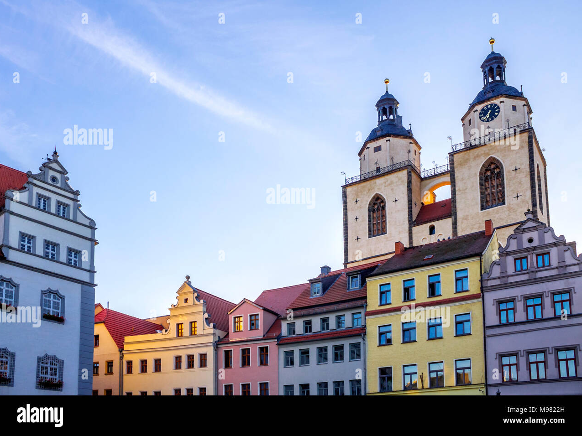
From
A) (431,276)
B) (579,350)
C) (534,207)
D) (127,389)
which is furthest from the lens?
(534,207)

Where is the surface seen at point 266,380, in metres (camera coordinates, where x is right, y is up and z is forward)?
(-1.74, -11.68, 51.34)

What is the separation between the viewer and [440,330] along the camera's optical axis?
4447cm

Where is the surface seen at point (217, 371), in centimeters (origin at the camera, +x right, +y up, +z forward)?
(-543, -1140, 5325)

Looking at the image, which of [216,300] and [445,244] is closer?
[445,244]

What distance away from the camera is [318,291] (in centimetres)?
5369

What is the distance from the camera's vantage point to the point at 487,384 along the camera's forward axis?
41.5 meters

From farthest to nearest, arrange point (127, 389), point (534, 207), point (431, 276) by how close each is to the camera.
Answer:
1. point (534, 207)
2. point (127, 389)
3. point (431, 276)

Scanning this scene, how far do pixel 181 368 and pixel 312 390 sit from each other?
1134 centimetres

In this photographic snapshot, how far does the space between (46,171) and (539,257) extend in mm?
29918

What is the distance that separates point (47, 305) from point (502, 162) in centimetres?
5288

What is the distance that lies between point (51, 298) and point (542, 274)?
2852 centimetres

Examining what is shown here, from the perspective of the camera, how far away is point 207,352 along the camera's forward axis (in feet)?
177

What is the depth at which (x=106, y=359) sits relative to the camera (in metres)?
57.0

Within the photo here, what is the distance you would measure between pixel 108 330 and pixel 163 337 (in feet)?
16.6

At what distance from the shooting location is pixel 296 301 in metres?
54.2

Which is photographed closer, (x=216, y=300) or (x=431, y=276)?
(x=431, y=276)

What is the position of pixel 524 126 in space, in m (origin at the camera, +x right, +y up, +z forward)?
(25.72, 10.12, 78.76)

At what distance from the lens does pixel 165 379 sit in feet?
179

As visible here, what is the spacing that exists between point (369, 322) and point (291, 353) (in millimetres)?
6668

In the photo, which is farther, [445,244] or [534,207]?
[534,207]

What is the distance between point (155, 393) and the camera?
182ft

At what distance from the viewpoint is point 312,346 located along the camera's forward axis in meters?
50.0
